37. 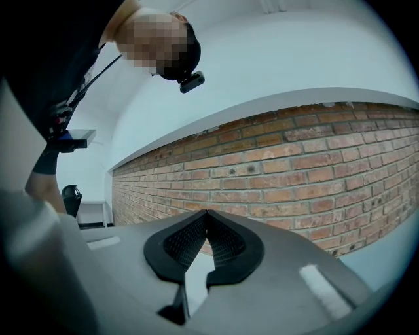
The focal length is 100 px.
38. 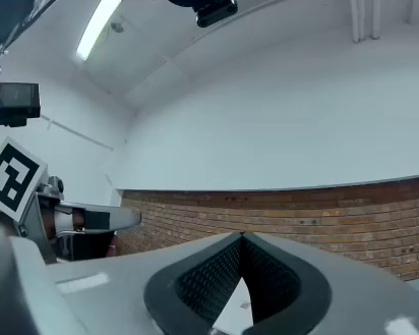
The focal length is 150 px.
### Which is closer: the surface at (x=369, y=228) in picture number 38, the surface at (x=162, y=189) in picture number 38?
the surface at (x=369, y=228) in picture number 38

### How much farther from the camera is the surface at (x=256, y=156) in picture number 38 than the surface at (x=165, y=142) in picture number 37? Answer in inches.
19.3 inches

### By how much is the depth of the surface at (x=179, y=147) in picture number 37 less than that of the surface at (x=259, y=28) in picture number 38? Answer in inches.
24.1 inches

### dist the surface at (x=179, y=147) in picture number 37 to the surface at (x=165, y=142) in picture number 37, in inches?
3.8 inches

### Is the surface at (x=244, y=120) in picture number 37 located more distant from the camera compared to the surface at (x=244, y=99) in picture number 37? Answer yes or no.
yes

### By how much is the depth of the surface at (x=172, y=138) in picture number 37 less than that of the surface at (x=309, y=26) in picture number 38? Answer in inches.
18.0 inches

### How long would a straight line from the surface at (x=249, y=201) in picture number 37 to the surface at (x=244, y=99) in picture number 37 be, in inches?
15.9 inches

